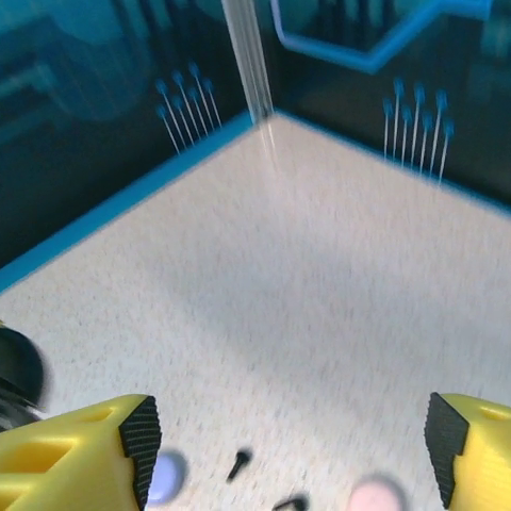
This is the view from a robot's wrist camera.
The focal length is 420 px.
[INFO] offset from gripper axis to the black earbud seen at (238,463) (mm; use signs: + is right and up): -51, -308
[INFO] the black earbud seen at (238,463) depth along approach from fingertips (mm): 224
